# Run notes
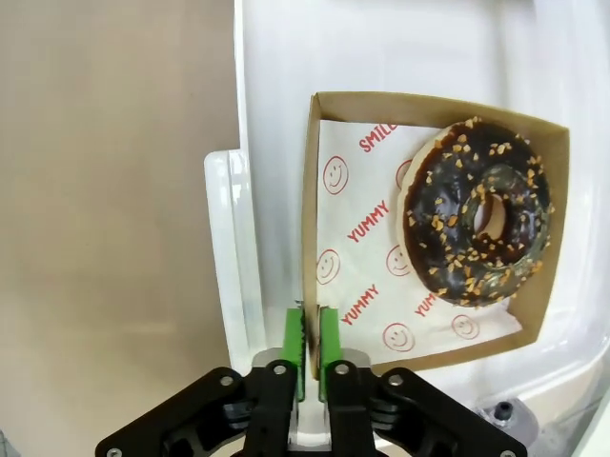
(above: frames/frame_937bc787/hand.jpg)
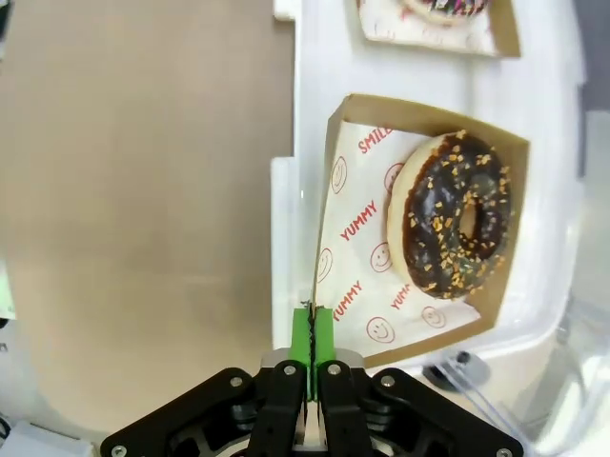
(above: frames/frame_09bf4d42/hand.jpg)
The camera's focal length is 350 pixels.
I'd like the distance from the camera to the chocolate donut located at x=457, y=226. About 16.1 centimetres.
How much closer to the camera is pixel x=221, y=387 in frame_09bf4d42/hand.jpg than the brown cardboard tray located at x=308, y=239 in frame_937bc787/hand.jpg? 6.4 centimetres.
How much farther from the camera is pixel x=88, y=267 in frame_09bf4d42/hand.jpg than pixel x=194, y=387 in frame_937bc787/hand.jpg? 15.4 centimetres.
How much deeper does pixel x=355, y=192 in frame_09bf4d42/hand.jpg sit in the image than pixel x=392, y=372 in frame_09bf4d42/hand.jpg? About 6.1 centimetres.
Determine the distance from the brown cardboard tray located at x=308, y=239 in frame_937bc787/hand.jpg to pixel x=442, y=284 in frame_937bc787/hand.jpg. About 6.6 centimetres.
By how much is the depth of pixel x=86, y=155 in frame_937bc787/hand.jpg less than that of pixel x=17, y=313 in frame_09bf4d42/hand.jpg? 9.2 centimetres.
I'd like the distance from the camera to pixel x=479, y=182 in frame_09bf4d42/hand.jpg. About 15.9 centimetres.
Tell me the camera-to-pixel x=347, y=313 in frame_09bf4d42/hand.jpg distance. About 17.3 centimetres.
